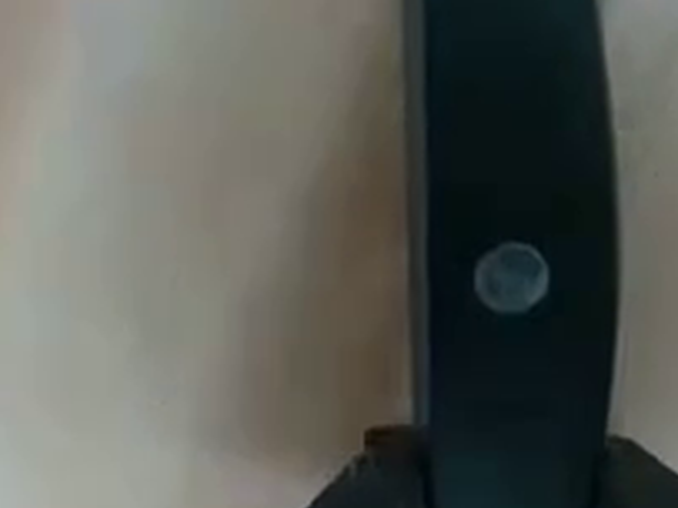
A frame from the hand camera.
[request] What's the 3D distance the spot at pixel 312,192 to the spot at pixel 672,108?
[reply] 1.2in
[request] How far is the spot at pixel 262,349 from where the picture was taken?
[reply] 3.7in
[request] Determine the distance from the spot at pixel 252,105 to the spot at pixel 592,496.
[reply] 1.7in
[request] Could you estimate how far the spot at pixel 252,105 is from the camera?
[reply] 3.5in
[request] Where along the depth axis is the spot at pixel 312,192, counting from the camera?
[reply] 3.6in
